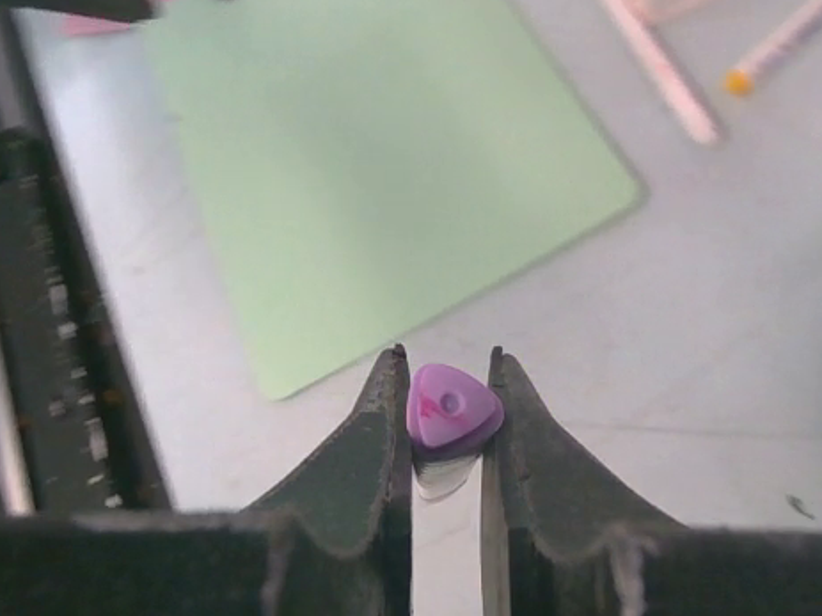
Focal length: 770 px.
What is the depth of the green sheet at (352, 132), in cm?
44.6
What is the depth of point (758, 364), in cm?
33.5
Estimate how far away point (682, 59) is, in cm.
40.6
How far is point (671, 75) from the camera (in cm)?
39.2
